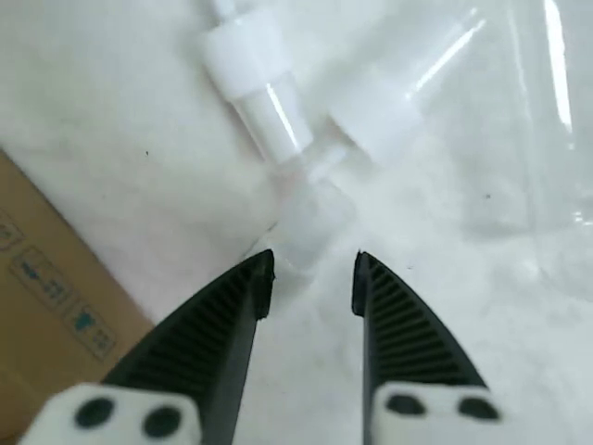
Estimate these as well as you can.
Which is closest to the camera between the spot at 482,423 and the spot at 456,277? spot at 482,423
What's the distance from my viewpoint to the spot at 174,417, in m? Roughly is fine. 0.07
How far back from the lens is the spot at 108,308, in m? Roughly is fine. 0.16
